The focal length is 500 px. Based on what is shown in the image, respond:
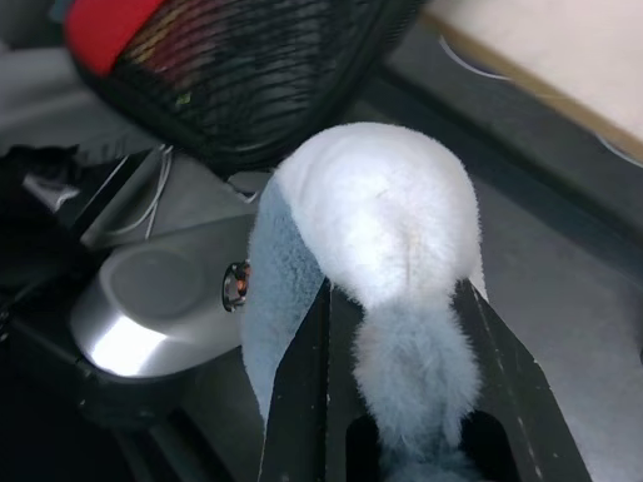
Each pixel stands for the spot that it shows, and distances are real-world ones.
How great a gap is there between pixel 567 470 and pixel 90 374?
0.916 ft

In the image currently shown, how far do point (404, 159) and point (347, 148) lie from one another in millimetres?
11

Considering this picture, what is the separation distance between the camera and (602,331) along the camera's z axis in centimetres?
87.0

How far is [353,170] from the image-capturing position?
81 millimetres

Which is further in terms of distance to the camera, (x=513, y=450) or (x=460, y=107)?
(x=460, y=107)

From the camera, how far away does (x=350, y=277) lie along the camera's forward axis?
72mm

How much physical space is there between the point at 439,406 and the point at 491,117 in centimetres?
96.2

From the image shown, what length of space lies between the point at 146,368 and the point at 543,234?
2.658ft

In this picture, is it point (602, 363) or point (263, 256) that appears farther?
point (602, 363)

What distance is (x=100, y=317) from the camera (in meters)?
0.280

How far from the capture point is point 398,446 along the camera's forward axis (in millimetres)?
62

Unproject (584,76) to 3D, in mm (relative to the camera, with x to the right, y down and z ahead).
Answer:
(91, -57, 166)

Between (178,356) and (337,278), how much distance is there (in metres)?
0.234

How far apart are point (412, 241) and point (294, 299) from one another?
1.10 inches

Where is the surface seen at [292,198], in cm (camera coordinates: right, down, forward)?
(-0.5, -0.8, 9.1)

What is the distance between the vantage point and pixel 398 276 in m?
0.070

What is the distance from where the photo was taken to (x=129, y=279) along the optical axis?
0.290 meters

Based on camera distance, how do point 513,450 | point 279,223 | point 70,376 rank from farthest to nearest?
point 70,376 → point 279,223 → point 513,450

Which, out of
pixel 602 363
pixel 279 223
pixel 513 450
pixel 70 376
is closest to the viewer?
pixel 513 450

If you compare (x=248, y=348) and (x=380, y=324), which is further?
(x=248, y=348)

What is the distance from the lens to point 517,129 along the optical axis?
92.1cm

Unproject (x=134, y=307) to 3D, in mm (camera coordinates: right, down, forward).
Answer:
(-106, 37, 282)

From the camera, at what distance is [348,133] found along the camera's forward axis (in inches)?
3.62
